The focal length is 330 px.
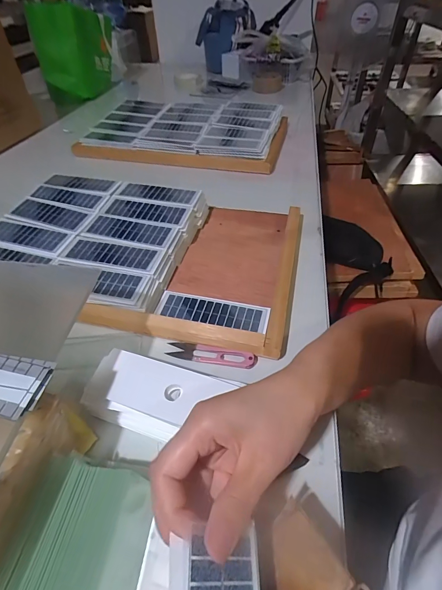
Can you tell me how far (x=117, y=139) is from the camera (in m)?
0.775

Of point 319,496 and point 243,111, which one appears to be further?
point 243,111

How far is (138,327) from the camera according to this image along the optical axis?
1.327ft

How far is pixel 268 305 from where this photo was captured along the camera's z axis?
1.399 ft

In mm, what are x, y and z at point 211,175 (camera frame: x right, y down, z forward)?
(-20, -267, 734)

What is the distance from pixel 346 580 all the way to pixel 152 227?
446 millimetres

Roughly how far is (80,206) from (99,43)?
2.861ft

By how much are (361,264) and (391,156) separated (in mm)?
1001

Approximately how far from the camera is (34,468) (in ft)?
0.815

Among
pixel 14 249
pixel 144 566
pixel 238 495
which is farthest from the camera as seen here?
pixel 14 249

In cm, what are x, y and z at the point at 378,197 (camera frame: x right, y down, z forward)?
(50.4, -31.3, 105.0)

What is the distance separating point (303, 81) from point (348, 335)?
1.124 metres

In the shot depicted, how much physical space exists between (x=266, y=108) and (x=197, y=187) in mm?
277

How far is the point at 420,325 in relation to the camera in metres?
0.363

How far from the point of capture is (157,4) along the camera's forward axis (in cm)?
132.0

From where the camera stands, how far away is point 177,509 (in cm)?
18.7

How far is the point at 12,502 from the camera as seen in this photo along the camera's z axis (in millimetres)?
228

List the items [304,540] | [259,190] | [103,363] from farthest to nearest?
[259,190] → [103,363] → [304,540]

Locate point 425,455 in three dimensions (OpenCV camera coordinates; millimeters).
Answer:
(628, 493, 1008)

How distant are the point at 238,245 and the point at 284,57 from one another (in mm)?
915

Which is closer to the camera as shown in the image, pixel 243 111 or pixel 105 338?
pixel 105 338

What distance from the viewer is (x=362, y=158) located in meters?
1.404
